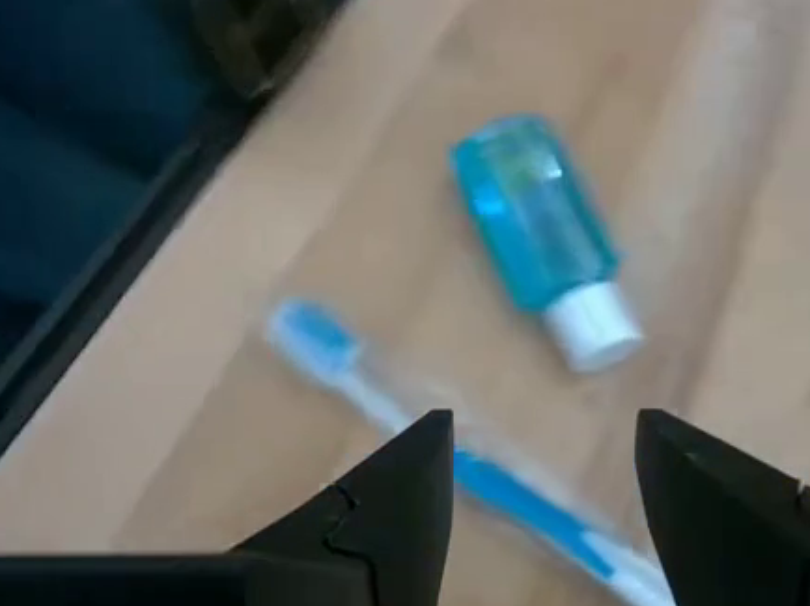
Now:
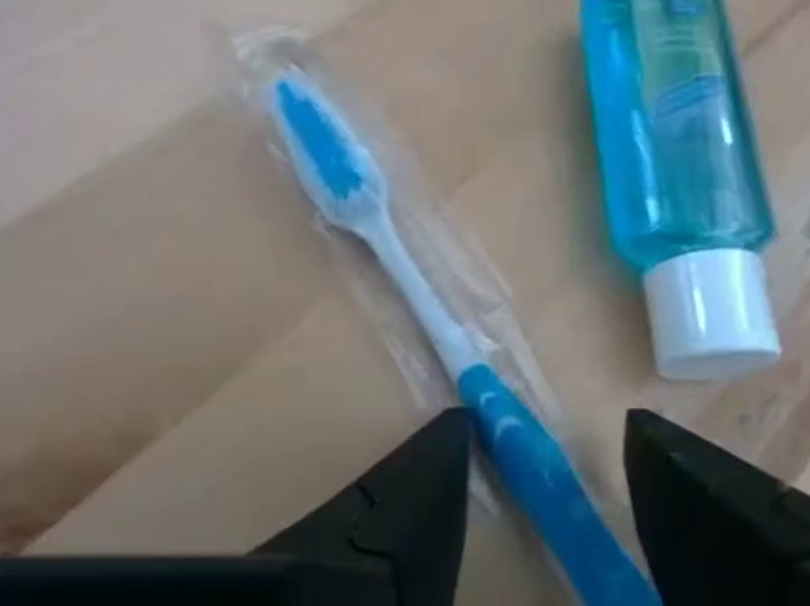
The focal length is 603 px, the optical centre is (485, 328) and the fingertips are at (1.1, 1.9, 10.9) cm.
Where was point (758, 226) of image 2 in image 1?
[605, 264]
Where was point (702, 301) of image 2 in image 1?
[587, 320]
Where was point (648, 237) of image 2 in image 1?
[545, 293]
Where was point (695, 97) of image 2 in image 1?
[542, 199]
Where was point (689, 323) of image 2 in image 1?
[584, 336]
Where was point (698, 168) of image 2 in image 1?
[558, 241]
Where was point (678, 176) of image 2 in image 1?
[548, 251]
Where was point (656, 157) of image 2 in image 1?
[532, 243]
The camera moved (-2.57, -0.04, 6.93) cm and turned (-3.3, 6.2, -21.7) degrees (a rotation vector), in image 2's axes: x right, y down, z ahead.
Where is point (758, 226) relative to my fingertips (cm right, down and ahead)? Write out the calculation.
Same point in image 1: (605, 264)
Lens distortion: small
Corrected for the turn = (605, 264) rotated by (3.3, -6.2, 21.7) degrees = (562, 267)
Disparity in x = 562 − 758 = -196 px
Pixels from centre = 562 − 485 = 77 px
Depth = (focal length × move right − pixels from centre × move ahead) / disparity = (603 × (-2.57) − 77 × 6.93) / (-196) = (-1549.71 − 533.61) / (-196) = -2083.32 / (-196) = 10.6 cm
Right of the camera = (x − centre x) × depth / focal length = (758 − 485) × 10.6 / 603 = 4.8 cm
Down from the camera = (y − centre y) × depth / focal length = (226 − 328) × 10.6 / 603 = -1.8 cm
Offset = (right, down, depth) − fingertips = (4.8, -1.8, 10.6) − (1.1, 1.9, 10.9) = (3.7, -3.7, -0.3) cm
If I closed now, would that point be between the fingertips? no
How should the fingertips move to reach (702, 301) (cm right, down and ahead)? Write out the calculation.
Same point in image 1: (587, 320)
Lens distortion: small
Corrected for the turn = (587, 320) rotated by (3.3, -6.2, 21.7) degrees = (525, 312)
Disparity in x = 525 − 702 = -177 px
Pixels from centre = 525 − 485 = 40 px
Depth = (focal length × move right − pixels from centre × move ahead) / disparity = (603 × (-2.57) − 40 × 6.93) / (-177) = (-1549.71 − 277.2) / (-177) = -1826.91 / (-177) = 10.3 cm
Right of the camera = (x − centre x) × depth / focal length = (702 − 485) × 10.3 / 603 = 3.7 cm
Down from the camera = (y − centre y) × depth / focal length = (301 − 328) × 10.3 / 603 = -0.5 cm
Offset = (right, down, depth) − fingertips = (3.7, -0.5, 10.3) − (1.1, 1.9, 10.9) = (2.6, -2.4, -0.6) cm
If I closed now, would that point be between the fingertips? no
